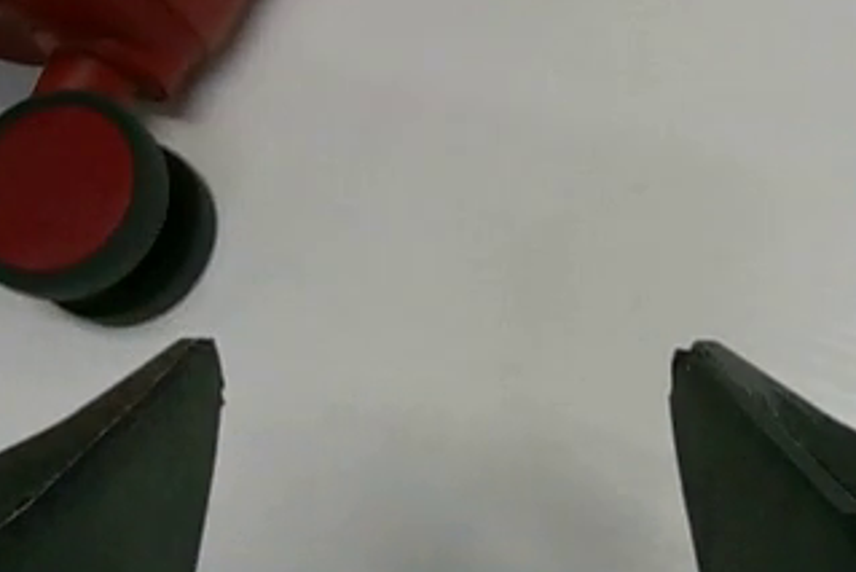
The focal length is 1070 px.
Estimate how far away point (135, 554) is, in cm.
11.2
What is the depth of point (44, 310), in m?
0.311
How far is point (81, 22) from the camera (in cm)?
27.8
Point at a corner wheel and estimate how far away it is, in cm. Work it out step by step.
Pixel: (71, 200)
Opposite edges: (13, 288), (155, 138)
Apparent size = sqrt((155 - 13)**2 + (288 - 138)**2) = 207 px
Actual size ~ 5.1 cm
Depth = focal length * actual size / apparent size = 1070 * 5.1 / 207 = 26.4 cm
